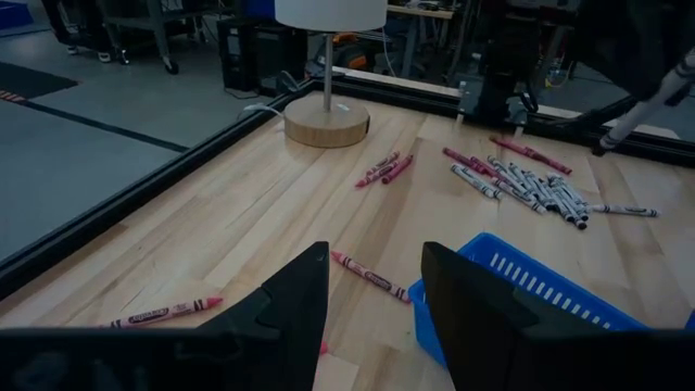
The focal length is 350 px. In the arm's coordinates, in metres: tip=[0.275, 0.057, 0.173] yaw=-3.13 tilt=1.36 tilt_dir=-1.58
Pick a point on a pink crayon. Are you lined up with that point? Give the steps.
Pink crayon: pixel (341, 259)
Spot straight below the gripper: below the picture
Error right in the picture: about -0.004 m
Error up in the picture: about 0.182 m
Picture right, in the arm's axes = (cos(yaw), sin(yaw)) = (cos(-3.13), sin(-3.13)) = (-1.000, -0.012)
Picture up, in the arm's axes = (-sin(yaw), cos(yaw)) = (0.012, -1.000)
Move = error right * picture right + error up * picture up = -0.004 * (-1.000, -0.012) + 0.182 * (0.012, -1.000) = (0.006, -0.182) m
New position = tip + move = (0.275, 0.057) + (0.006, -0.182) = (0.281, -0.125) m
Length of the move = sqrt(0.006^2 + (-0.182)^2) = 0.182 m
Lined up (within 0.02 m)? 0.182 >= 0.02, so no
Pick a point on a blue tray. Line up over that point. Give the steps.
Blue tray: pixel (485, 250)
Spot straight below the gripper: below the picture
Error right in the picture: about 0.122 m
Error up in the picture: about 0.159 m
Picture right, in the arm's axes = (cos(yaw), sin(yaw)) = (cos(-3.13), sin(-3.13)) = (-1.000, -0.012)
Picture up, in the arm's axes = (-sin(yaw), cos(yaw)) = (0.012, -1.000)
Move = error right * picture right + error up * picture up = 0.122 * (-1.000, -0.012) + 0.159 * (0.012, -1.000) = (-0.120, -0.160) m
New position = tip + move = (0.275, 0.057) + (-0.120, -0.160) = (0.155, -0.103) m
Length of the move = sqrt((-0.120)^2 + (-0.160)^2) = 0.200 m
Already lined up (within 0.02 m)? 0.200 >= 0.02, so no
